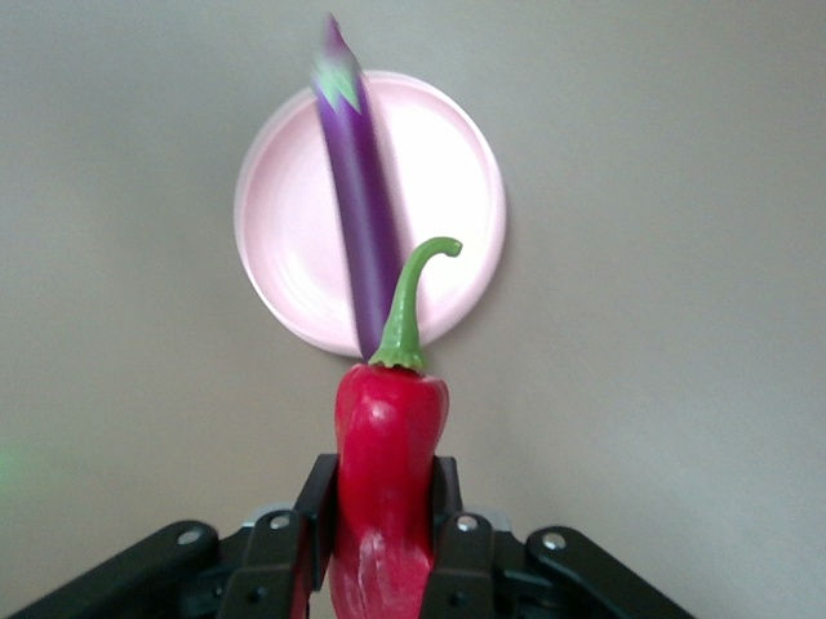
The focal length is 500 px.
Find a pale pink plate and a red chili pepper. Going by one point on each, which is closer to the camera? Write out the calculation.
Pale pink plate: at (443, 170), depth ≈ 35.4 cm
Red chili pepper: at (391, 406), depth ≈ 13.5 cm
Compare the depths: 13.5 < 35.4
Closer to the camera: red chili pepper
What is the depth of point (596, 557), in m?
0.104
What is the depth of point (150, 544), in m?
0.106
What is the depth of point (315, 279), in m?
0.378
